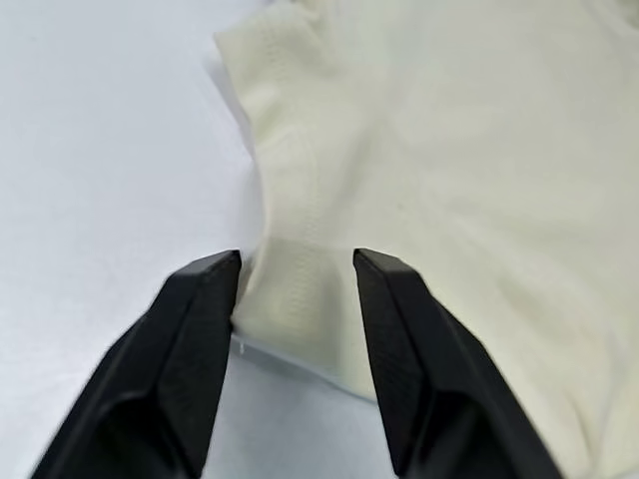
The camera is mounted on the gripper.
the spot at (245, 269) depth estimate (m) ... 0.112
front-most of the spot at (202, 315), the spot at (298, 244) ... spot at (202, 315)
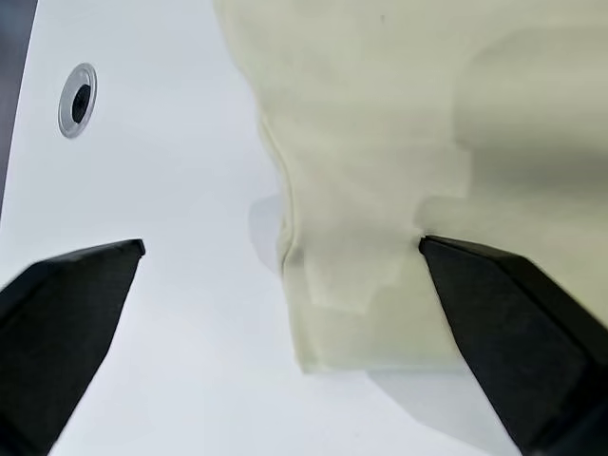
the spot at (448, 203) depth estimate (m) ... 0.104
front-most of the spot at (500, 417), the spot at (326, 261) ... spot at (500, 417)
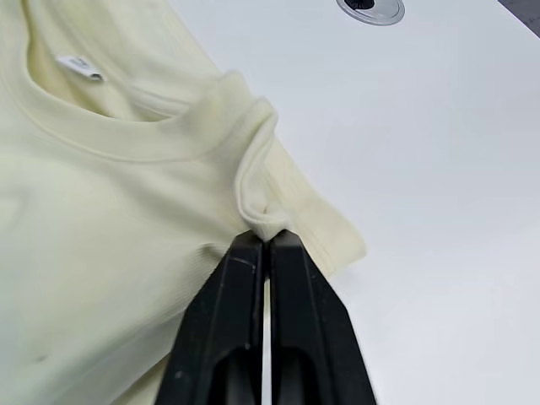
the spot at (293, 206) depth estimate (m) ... 0.117
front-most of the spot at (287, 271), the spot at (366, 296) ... spot at (287, 271)
